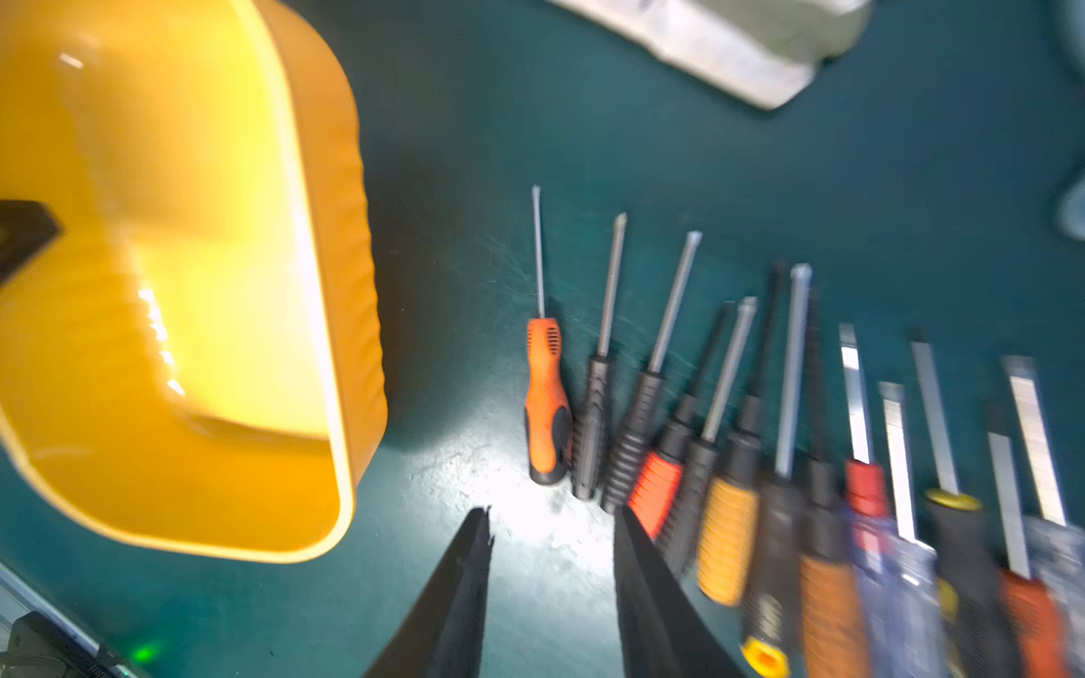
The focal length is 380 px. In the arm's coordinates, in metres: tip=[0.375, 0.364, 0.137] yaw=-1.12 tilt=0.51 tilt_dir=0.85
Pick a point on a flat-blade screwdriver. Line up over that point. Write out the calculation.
Flat-blade screwdriver: pixel (634, 434)
Spot straight below the gripper: (585, 431)
Offset right in the picture ≈ 0.026 m
Offset up in the picture ≈ 0.001 m
Picture right, in the arm's axes = (cos(yaw), sin(yaw)) = (cos(-1.12), sin(-1.12)) = (0.436, -0.900)
Picture up, in the arm's axes = (-sin(yaw), cos(yaw)) = (0.900, 0.436)
Move = offset right · picture right + offset up · picture up = 0.026 · (0.436, -0.900) + 0.001 · (0.900, 0.436) = (0.012, -0.023) m
New position = tip + move = (0.375, 0.364) + (0.012, -0.023) = (0.387, 0.341) m
Length of the move = √(0.012² + (-0.023)²) = 0.026 m
Lined up to begin with (within 0.02 m)? 0.026 ≥ 0.02, so no
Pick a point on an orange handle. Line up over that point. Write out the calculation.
Orange handle: pixel (548, 417)
Spot straight below the gripper: (585, 431)
Offset right in the picture ≈ -0.019 m
Offset up in the picture ≈ 0.007 m
Picture right, in the arm's axes = (cos(yaw), sin(yaw)) = (cos(-1.12), sin(-1.12)) = (0.436, -0.900)
Picture up, in the arm's axes = (-sin(yaw), cos(yaw)) = (0.900, 0.436)
Move = offset right · picture right + offset up · picture up = -0.019 · (0.436, -0.900) + 0.007 · (0.900, 0.436) = (-0.002, 0.020) m
New position = tip + move = (0.375, 0.364) + (-0.002, 0.020) = (0.373, 0.384) m
Length of the move = √((-0.002)² + 0.020²) = 0.02010 m
Lined up to begin with (within 0.02 m)? 0.02010 ≥ 0.02, so no
